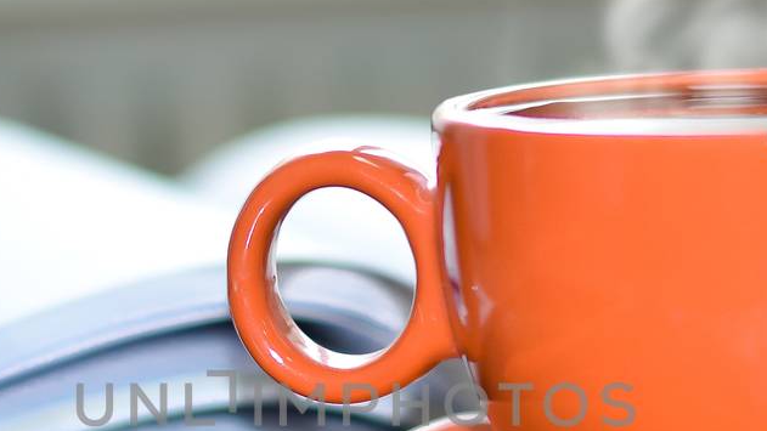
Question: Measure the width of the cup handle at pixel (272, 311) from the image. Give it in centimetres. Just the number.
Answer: 3.1

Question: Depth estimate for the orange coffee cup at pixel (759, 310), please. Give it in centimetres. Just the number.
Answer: 37.7

